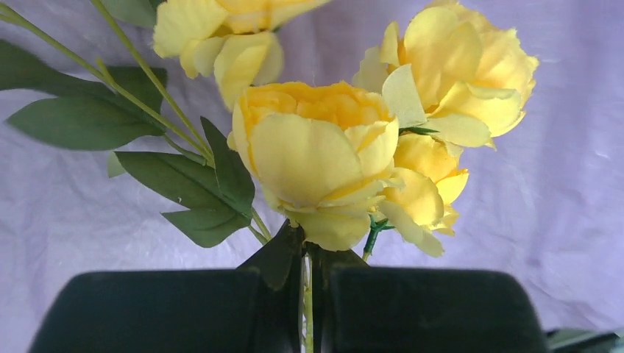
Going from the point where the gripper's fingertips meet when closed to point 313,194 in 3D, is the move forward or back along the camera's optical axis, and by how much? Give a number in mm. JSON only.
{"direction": "back", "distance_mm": 67}

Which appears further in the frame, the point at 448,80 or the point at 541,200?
the point at 541,200

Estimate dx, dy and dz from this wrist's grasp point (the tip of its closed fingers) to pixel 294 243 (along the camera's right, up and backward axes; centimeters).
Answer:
(-0.3, -0.2, 5.1)

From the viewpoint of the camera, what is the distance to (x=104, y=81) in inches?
5.74

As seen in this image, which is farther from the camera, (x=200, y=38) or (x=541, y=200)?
(x=541, y=200)

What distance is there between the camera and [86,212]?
165 mm

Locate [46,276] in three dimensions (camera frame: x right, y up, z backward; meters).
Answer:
(-0.144, -0.053, -0.170)

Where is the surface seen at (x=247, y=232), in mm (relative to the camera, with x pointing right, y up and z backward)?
(-41, -34, -203)

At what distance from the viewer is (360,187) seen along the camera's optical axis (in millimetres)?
83

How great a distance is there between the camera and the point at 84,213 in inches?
6.51

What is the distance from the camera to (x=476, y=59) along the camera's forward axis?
3.54 inches

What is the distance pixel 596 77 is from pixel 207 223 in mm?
271

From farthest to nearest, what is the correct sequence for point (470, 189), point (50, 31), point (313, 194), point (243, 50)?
point (470, 189), point (50, 31), point (243, 50), point (313, 194)

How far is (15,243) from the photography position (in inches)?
6.24

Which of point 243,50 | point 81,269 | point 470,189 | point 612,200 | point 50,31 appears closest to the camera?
point 243,50

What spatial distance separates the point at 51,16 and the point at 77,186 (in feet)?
0.26

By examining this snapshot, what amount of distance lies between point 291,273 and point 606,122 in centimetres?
27.9

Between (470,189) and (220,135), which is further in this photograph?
(470,189)

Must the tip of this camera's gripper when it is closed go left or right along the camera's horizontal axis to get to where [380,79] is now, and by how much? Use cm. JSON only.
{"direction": "right", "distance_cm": 2.4}

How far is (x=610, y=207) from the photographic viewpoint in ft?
0.85

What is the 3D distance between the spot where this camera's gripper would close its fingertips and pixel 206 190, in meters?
0.06

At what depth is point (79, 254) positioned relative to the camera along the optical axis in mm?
172

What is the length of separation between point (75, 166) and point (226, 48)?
0.356 ft

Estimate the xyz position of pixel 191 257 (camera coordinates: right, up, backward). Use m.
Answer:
(-0.075, -0.049, -0.197)

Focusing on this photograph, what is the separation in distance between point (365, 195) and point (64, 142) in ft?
0.49

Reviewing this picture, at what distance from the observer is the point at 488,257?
27.3 cm

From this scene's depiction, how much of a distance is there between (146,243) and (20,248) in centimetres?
5.7
